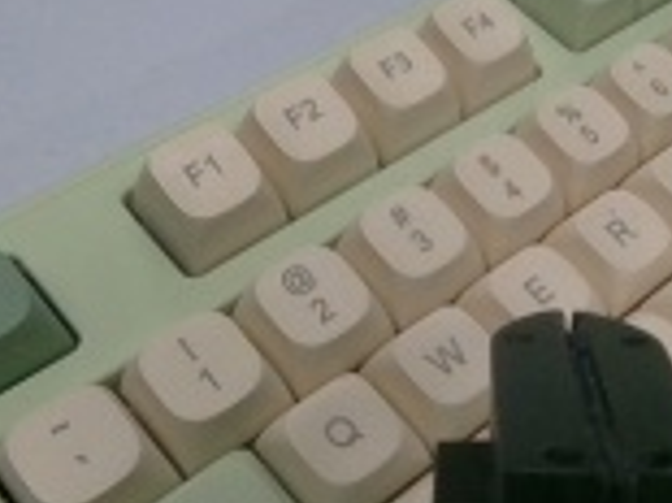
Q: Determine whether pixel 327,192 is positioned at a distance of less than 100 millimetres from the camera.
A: nope
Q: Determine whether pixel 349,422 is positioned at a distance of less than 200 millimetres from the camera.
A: yep
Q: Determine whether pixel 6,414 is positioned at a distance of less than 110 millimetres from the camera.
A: nope
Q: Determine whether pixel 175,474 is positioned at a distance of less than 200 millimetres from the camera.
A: yep
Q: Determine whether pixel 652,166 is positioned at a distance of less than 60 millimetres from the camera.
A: nope
